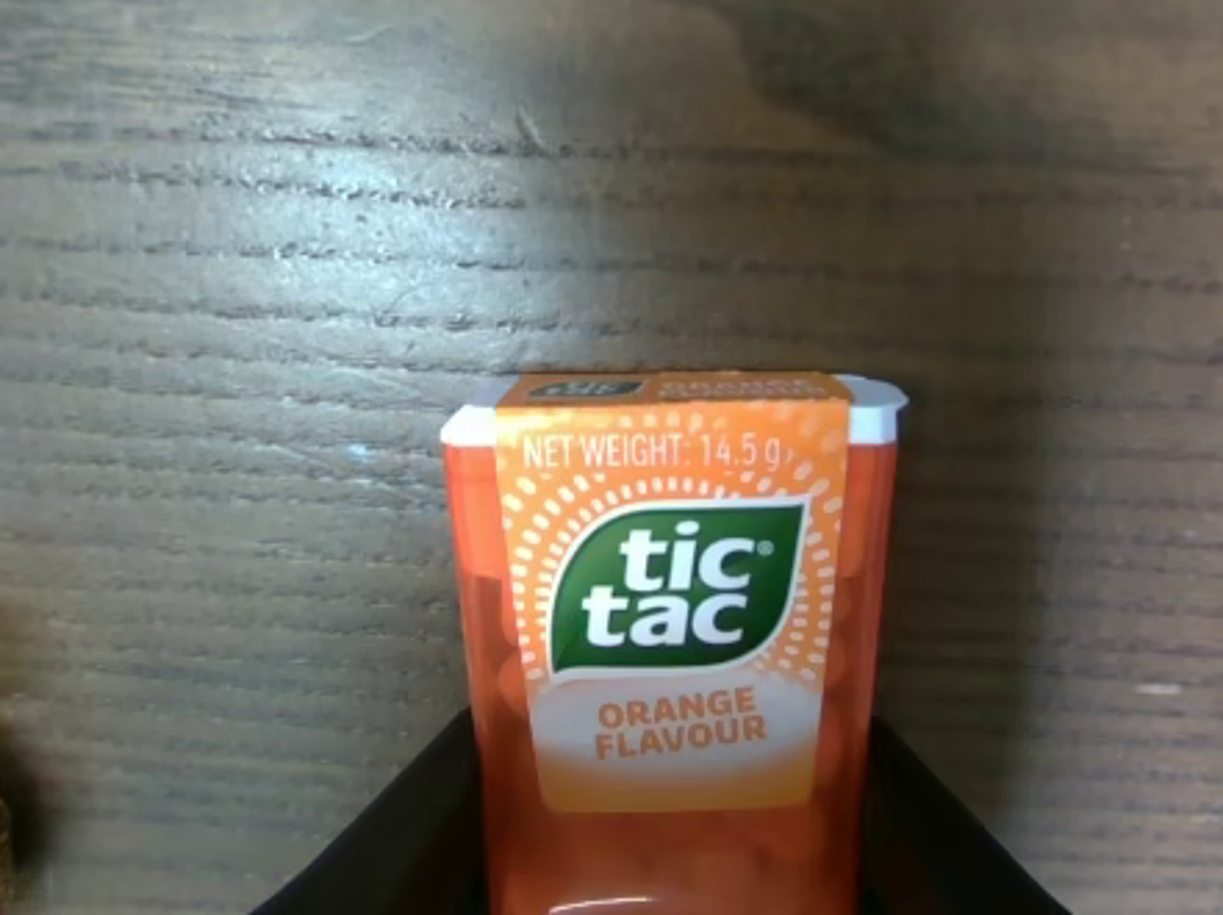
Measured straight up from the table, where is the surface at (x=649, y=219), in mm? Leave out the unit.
0
